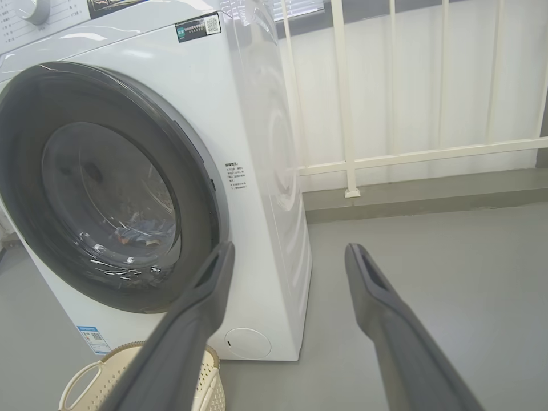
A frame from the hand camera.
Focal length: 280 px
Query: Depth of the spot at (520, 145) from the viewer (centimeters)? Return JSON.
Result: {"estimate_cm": 114.5}
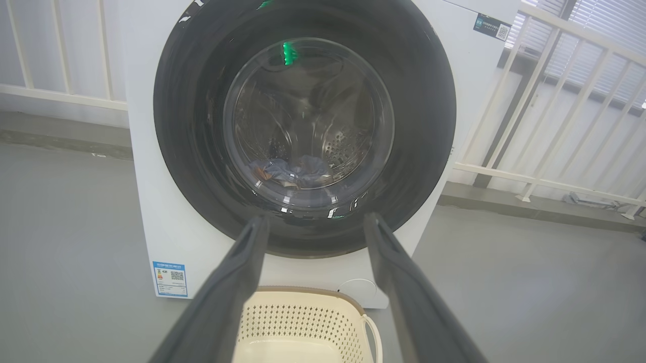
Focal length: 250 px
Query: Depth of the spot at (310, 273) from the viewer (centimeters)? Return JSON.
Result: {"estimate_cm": 57.8}
